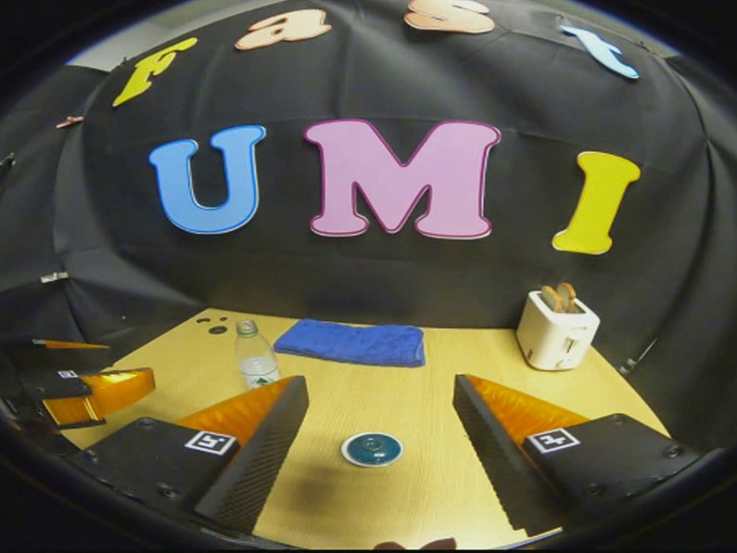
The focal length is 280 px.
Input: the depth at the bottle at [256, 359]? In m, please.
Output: 0.364 meters.
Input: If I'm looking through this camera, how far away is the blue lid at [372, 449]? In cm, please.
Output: 33.9 centimeters.
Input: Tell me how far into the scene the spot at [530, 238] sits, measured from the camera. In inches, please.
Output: 21.2 inches.
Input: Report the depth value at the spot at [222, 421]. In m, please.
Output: 0.085 meters.
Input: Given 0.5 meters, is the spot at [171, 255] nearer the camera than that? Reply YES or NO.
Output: NO.
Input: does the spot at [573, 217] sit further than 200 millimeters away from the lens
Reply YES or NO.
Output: YES.
